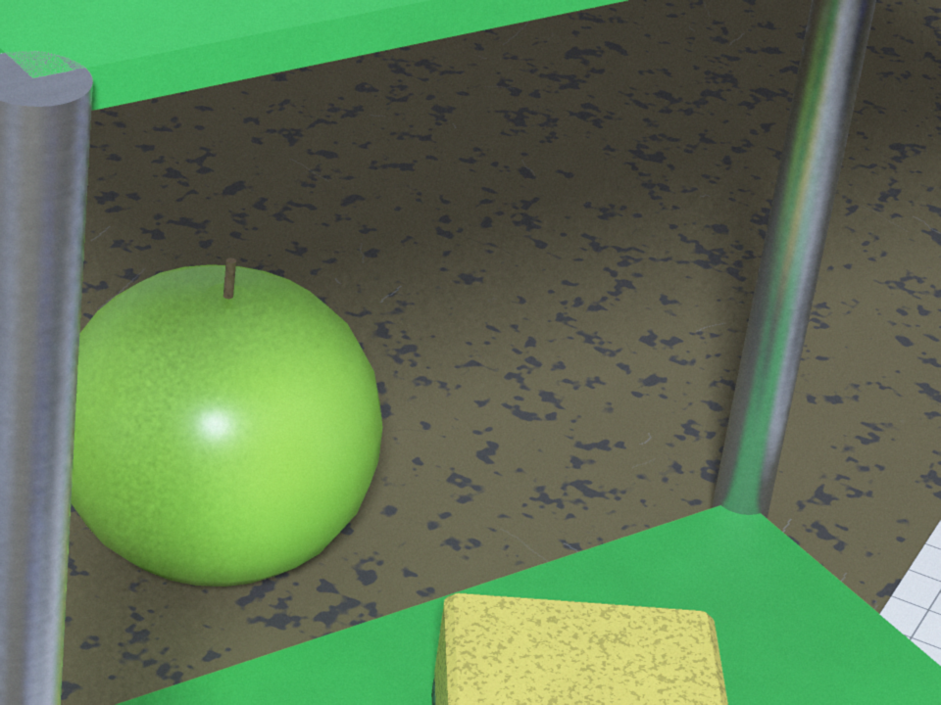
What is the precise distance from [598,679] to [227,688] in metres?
0.092

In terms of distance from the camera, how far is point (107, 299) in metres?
0.848

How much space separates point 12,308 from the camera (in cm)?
38.4

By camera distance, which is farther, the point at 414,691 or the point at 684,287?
the point at 684,287

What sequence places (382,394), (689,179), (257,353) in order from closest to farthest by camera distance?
(257,353) → (382,394) → (689,179)

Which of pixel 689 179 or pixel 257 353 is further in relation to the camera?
pixel 689 179

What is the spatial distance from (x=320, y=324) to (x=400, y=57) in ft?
0.980

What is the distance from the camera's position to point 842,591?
2.479 ft

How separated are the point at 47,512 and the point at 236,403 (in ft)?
0.952

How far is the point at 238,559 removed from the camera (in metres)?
0.708

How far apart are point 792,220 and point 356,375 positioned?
116mm

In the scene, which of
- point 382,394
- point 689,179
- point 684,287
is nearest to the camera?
point 382,394

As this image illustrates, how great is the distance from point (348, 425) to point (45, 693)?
0.955 feet

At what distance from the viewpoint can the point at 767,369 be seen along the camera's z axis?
2.478 feet

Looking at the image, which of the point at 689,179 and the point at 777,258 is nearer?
the point at 777,258

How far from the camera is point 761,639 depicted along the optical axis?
0.734 meters

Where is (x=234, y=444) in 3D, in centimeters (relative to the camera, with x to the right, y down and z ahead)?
(-5.6, 2.2, 69.3)

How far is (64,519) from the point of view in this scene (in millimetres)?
408

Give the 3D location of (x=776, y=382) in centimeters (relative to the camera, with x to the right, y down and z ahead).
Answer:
(7.9, 0.8, 75.7)

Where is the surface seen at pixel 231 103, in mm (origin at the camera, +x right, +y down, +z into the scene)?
(-78, -82, 958)

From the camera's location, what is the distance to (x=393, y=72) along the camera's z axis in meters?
0.990

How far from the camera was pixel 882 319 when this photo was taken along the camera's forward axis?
889mm
